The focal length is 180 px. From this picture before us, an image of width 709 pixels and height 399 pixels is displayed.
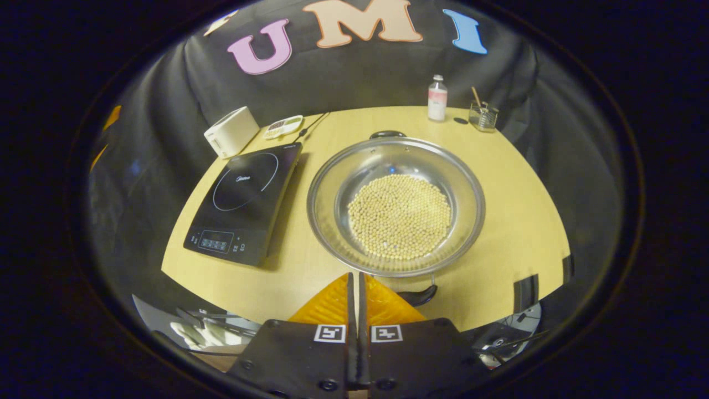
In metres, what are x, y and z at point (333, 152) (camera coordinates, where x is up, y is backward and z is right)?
(0.159, -0.464, -0.058)

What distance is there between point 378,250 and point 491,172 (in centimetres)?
34.5

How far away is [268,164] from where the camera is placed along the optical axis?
381 mm

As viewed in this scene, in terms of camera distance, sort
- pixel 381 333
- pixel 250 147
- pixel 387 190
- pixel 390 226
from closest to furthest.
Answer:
1. pixel 381 333
2. pixel 390 226
3. pixel 387 190
4. pixel 250 147

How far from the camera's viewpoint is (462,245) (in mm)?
193

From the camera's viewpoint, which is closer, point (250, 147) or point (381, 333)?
point (381, 333)

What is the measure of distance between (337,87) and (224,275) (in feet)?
2.464

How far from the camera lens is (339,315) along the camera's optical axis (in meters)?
0.084

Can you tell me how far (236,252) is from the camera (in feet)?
0.802

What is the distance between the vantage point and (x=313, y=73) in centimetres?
47.4

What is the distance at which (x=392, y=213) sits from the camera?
12.06 inches

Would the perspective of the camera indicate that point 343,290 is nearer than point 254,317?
Yes

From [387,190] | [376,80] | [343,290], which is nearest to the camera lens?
[343,290]

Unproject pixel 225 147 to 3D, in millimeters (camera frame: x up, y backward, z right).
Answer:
(237, -505, -483)

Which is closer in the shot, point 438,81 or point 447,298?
point 447,298

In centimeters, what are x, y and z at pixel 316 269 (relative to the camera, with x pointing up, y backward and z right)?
(-12.1, -26.9, -6.2)

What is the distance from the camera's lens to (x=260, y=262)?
23.6 cm

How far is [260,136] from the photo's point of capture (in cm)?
63.3

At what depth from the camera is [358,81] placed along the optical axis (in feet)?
1.682

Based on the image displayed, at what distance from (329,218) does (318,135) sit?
388mm

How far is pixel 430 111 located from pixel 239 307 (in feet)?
2.560

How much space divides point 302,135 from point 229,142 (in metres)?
0.298

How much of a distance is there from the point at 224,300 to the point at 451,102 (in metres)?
1.016
